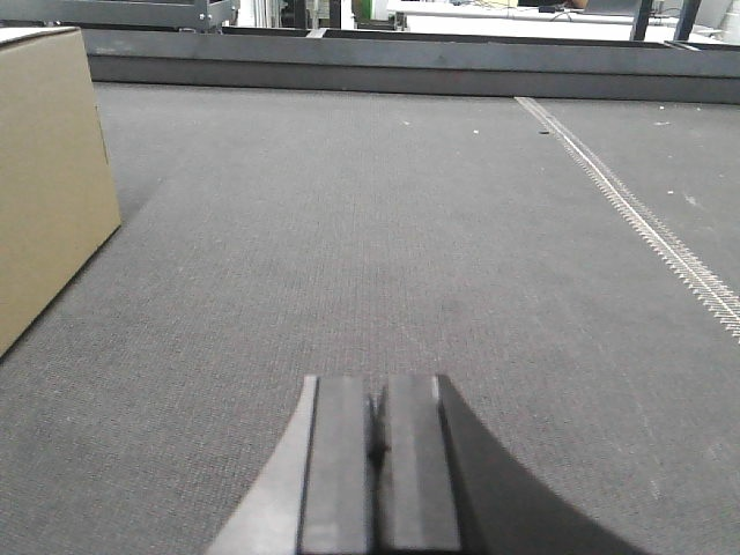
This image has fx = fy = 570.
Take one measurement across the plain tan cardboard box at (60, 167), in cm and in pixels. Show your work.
Actual size ≈ 16.2 cm
Edge pixels: (60, 28), (60, 290)
Size in pixels = 290 − 28 = 262 px
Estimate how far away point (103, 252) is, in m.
0.415
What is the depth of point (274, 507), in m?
0.077
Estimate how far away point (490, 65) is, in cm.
95.9
